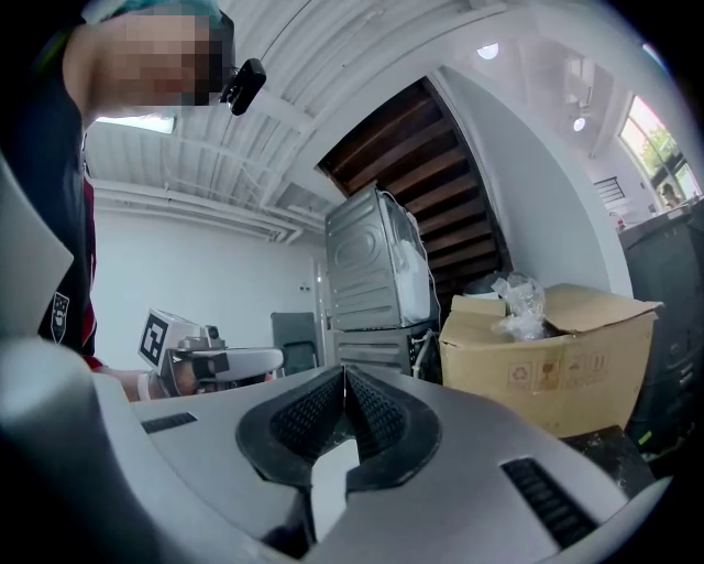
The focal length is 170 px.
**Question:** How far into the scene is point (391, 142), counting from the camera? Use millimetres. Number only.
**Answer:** 1216

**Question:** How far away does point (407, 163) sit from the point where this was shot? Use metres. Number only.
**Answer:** 1.308

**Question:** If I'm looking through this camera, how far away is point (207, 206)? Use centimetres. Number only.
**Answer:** 142.3

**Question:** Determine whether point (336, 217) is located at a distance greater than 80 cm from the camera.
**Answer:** yep

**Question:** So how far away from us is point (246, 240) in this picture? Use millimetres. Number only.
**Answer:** 2079

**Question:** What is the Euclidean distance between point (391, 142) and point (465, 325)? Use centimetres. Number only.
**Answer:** 156.6

